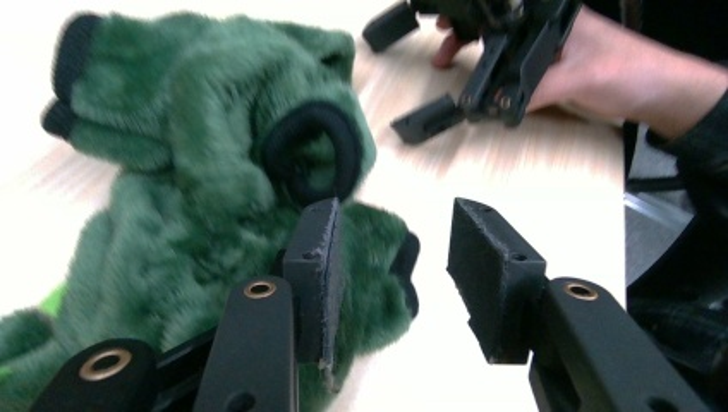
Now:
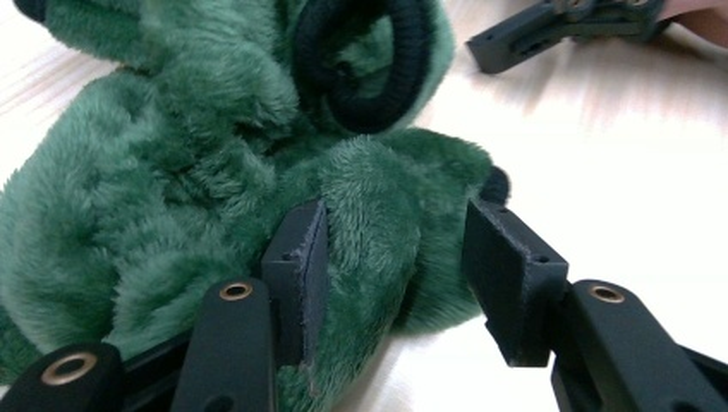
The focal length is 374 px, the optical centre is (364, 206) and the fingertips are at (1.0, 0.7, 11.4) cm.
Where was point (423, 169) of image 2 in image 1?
[359, 232]
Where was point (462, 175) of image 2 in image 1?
[385, 238]
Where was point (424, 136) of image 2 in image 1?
[359, 209]
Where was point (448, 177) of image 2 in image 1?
[376, 239]
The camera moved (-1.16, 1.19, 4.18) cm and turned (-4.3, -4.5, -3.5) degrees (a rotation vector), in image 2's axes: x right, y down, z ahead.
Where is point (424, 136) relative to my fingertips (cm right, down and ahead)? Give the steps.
Match in image 1: (359, 209)
Lens distortion: small
With the camera's turn undone = (359, 209) rotated by (4.3, 4.5, 3.5) degrees = (389, 181)
Shift in y = 181 − 136 = 45 px
Pixels from centre = 181 − 206 = -25 px
Depth = (focal length × move down − pixels from centre × move ahead) / shift = (374 × 1.19 − (-25) × 4.18) / 45 = (445.06 − (-104.5)) / 45 = 549.56 / 45 = 12.2 cm
Right of the camera = (x − centre x) × depth / focal length = (424 − 364) × 12.2 / 374 = 2.0 cm
Down from the camera = (y − centre y) × depth / focal length = (136 − 206) × 12.2 / 374 = -2.3 cm
From the fingertips = (right, down, depth) − fingertips = (2.0, -2.3, 12.2) − (1.0, 0.7, 11.4) = (1.0, -3.0, 0.8) cm
Would closing now pinch that exact spot? no
